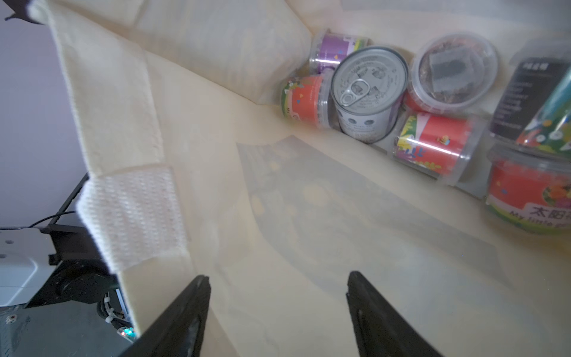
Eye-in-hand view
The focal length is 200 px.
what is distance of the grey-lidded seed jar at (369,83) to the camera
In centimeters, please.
About 21.6 cm.
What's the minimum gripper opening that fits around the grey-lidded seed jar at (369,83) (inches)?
About 3.0 in.
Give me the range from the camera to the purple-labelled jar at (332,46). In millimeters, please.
About 255 mm.
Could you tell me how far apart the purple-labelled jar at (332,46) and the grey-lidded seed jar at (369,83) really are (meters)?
About 0.079 m.
